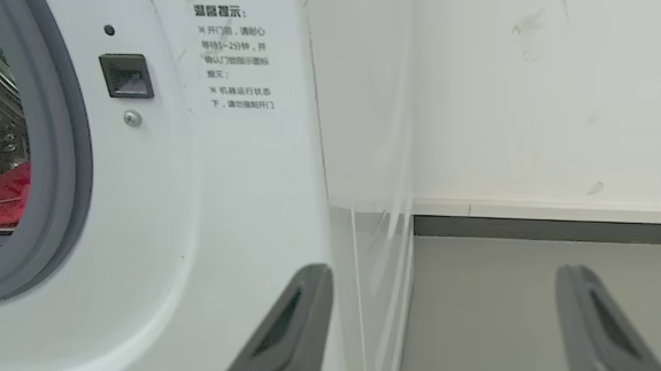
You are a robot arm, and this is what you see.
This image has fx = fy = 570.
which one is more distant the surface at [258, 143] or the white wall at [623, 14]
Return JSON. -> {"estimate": "white wall at [623, 14]"}
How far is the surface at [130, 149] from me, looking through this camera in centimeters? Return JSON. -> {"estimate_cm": 33.3}
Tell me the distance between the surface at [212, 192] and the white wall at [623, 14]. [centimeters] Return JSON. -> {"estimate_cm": 68.0}
